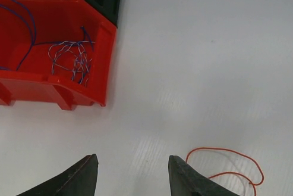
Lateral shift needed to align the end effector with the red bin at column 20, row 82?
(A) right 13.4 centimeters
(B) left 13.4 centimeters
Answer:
(B)
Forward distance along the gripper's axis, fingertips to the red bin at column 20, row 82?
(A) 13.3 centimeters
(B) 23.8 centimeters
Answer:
(A)
